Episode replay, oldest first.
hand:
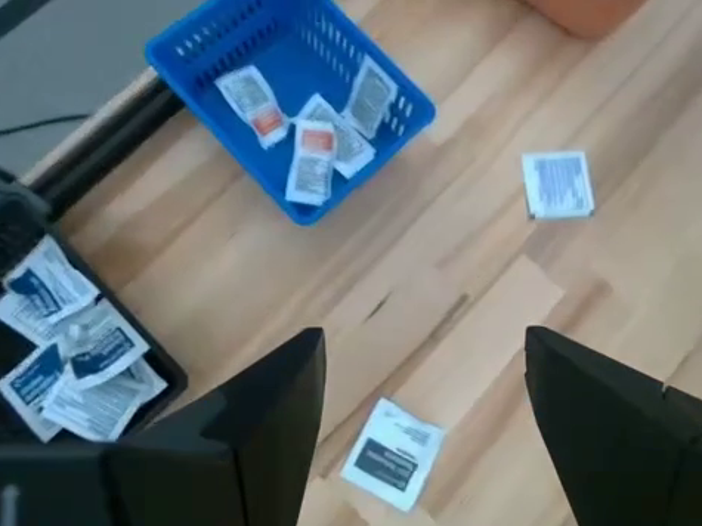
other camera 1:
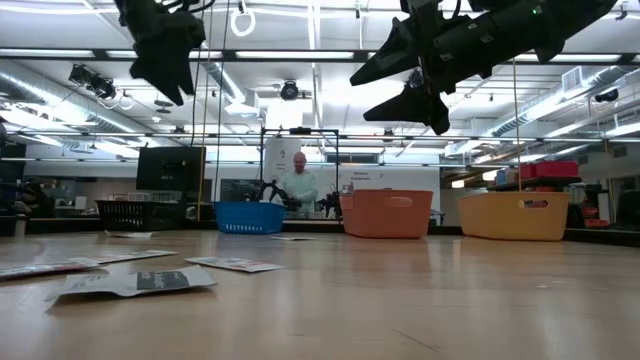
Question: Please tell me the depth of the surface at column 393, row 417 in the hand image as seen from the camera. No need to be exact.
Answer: 0.31m

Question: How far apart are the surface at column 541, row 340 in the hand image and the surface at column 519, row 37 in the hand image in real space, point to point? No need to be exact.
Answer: 0.35m

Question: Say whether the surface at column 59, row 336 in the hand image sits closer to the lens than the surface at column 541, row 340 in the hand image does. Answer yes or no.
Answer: no

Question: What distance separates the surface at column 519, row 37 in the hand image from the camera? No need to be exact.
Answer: 0.37m

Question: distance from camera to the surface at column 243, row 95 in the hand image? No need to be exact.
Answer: 0.35m

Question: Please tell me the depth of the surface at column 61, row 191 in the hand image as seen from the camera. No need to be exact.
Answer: 0.33m

